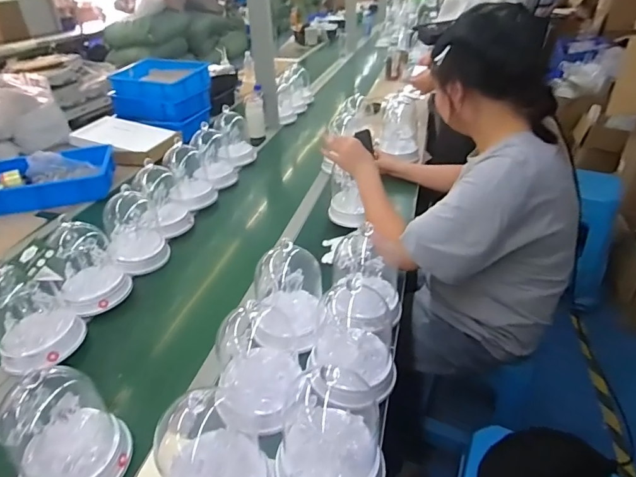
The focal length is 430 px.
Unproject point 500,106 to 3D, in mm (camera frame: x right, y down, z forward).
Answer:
(381, -278, 922)

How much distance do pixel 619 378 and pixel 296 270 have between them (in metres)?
2.071

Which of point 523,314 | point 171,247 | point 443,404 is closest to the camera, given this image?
point 523,314

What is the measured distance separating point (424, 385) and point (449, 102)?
2.648 feet

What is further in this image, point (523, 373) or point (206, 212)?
point (206, 212)

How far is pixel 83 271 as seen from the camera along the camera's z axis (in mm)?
957

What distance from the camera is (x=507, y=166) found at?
0.854m

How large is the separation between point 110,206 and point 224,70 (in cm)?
151.0

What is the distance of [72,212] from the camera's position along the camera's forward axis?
133.0 cm

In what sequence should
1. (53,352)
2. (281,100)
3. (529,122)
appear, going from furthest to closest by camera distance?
(281,100) → (529,122) → (53,352)

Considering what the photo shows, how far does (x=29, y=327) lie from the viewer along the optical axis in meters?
0.785

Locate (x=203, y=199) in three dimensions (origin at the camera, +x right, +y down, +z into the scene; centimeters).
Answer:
(-36.1, -12.4, 131.3)

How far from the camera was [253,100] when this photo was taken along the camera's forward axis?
1797mm

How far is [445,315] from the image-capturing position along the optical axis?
1.095 m

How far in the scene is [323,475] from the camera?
56.7 cm

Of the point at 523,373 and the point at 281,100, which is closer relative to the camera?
the point at 523,373

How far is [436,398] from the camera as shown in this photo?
1.264 m

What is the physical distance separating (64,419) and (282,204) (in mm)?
1445

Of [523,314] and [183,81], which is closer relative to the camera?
[523,314]

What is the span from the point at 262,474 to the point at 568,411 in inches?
49.32

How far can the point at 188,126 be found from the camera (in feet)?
6.259

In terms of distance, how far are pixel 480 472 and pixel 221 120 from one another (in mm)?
1343

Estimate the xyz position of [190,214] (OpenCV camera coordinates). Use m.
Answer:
(-0.375, -0.070, 1.219)
